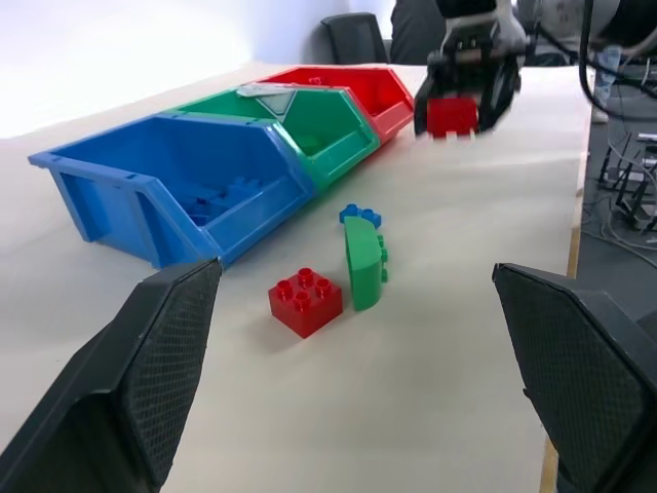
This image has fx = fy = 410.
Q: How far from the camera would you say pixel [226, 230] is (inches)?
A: Approximately 10.3in.
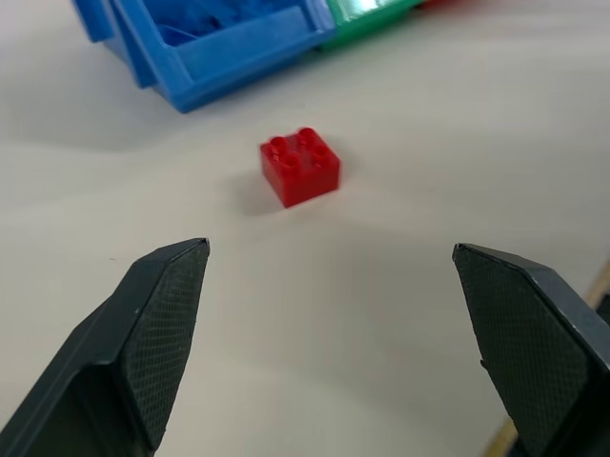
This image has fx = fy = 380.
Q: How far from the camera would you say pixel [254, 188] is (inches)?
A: Approximately 7.8in.
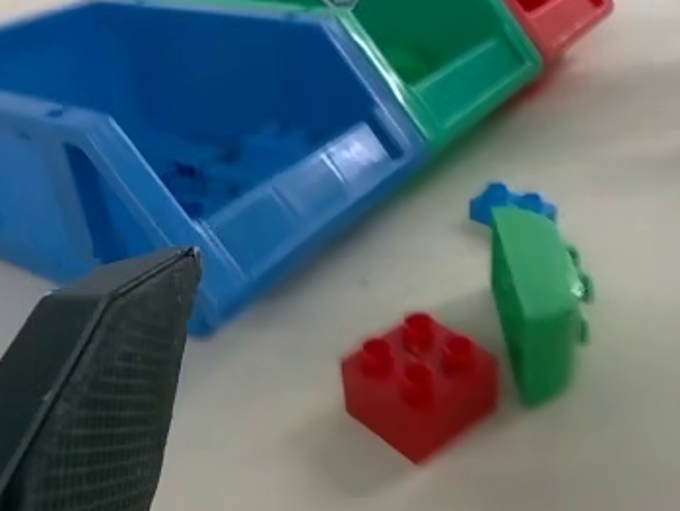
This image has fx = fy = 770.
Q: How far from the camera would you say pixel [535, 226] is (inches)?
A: Approximately 9.6in.
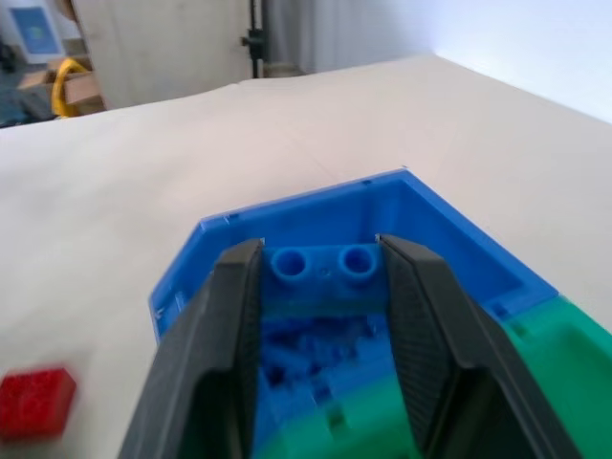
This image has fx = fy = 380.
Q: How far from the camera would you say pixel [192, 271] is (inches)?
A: Approximately 8.1in.
